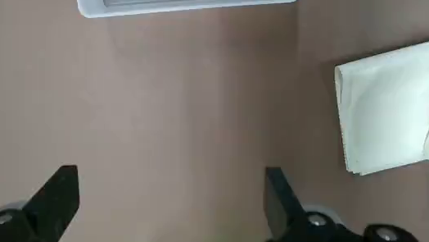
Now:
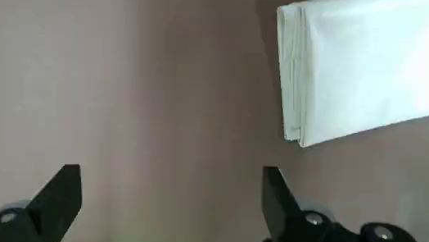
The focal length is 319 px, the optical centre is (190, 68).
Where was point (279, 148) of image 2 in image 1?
[344, 178]
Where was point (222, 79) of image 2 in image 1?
[291, 126]
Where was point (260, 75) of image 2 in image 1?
[323, 120]
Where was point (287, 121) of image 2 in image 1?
[349, 156]
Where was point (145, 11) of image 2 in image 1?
[229, 79]
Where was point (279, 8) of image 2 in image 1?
[336, 67]
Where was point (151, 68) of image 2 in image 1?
[235, 120]
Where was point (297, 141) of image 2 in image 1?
[359, 173]
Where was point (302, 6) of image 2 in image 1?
[356, 65]
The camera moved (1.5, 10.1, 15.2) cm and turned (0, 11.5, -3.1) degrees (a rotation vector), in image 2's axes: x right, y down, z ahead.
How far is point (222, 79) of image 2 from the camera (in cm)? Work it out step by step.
In image 1: (291, 126)
Lens distortion: small
Without the rotation = (291, 126) rotated by (0, -11.5, 3.1) degrees = (221, 127)
Disparity in y = 127 − 79 = 48 px
Pixels from centre = 127 − 68 = 59 px
Depth = (focal length × move down − pixels from centre × move ahead) ÷ disparity = (319 × 10.1 − 59 × 15.2) ÷ 48 = (3221.9 − 896.8) ÷ 48 = 2325.1 ÷ 48 = 48.4 cm
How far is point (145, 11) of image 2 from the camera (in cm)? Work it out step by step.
In image 1: (229, 79)
Lens distortion: small
Without the rotation = (229, 79) rotated by (0, -11.5, 3.1) degrees = (164, 79)
Disparity in y = 79 − 11 = 68 px
Pixels from centre = 79 − 68 = 11 px
Depth = (focal length × move down − pixels from centre × move ahead) ÷ disparity = (319 × 10.1 − 11 × 15.2) ÷ 68 = (3221.9 − 167.2) ÷ 68 = 3054.7 ÷ 68 = 44.9 cm
